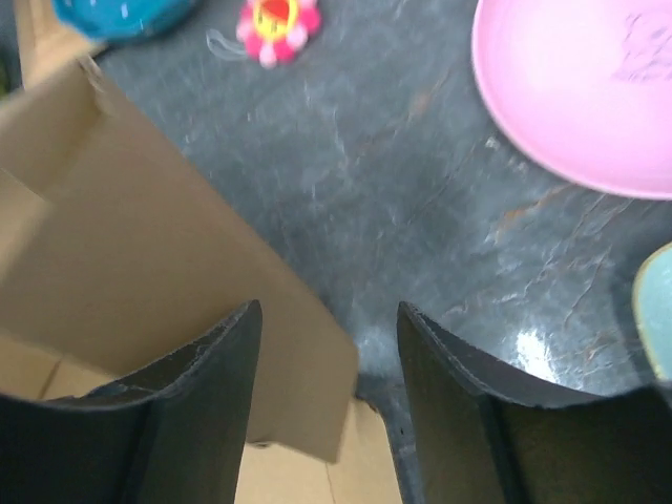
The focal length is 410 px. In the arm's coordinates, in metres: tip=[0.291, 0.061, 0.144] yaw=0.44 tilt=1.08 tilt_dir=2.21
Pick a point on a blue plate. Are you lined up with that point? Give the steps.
Blue plate: at (101, 20)
Where the gripper would land if lowered vertically: (400, 317)
Offset right in the image ≈ -0.251 m
Offset up in the image ≈ 0.266 m
Image right, in the arm's axes = (cos(yaw), sin(yaw)) = (cos(0.44), sin(0.44)) = (0.905, 0.426)
Image up, in the arm's axes = (-sin(yaw), cos(yaw)) = (-0.426, 0.905)
Move = offset right * image right + offset up * image up = -0.251 * (0.905, 0.426) + 0.266 * (-0.426, 0.905) = (-0.340, 0.134) m
Goal = tip + move = (0.291, 0.061) + (-0.340, 0.134) = (-0.049, 0.195) m
Distance to move = sqrt((-0.340)^2 + 0.134^2) = 0.365 m
Lined up (within 0.02 m)? 0.365 >= 0.02, so no
